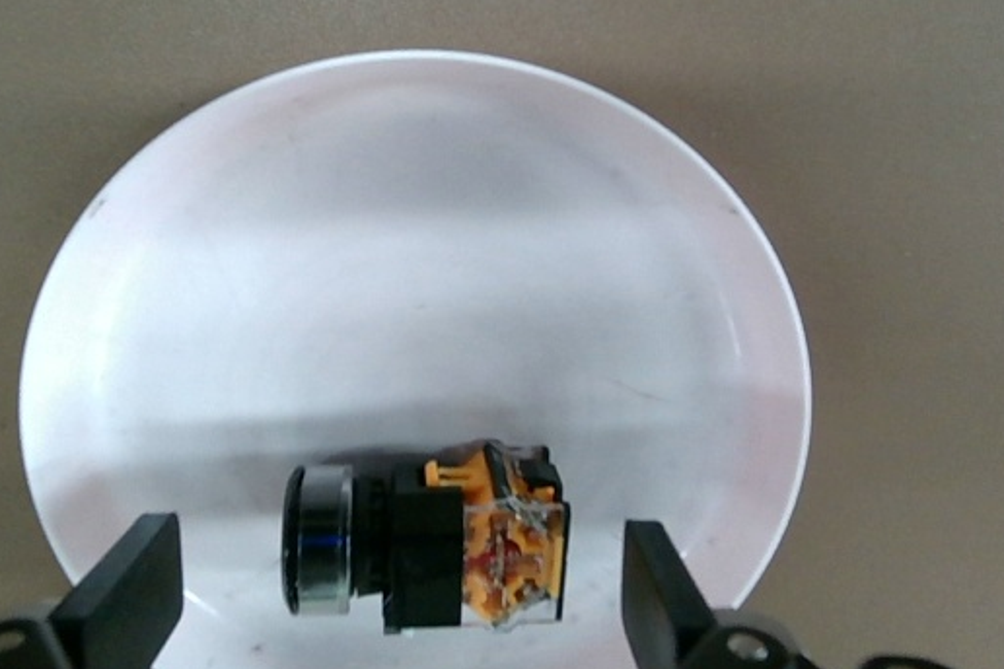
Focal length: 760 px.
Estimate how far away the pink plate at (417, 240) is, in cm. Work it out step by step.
Physical size ≈ 18.1 cm
Edge pixels: (20, 388), (810, 388)
Apparent size = 810 - 20 = 790 px
Depth = focal length · physical size / apparent size = 760 · 18.1 / 790 = 17.4 cm
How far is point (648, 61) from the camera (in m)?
0.173
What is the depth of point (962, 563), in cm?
21.5
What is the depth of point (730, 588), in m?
0.192
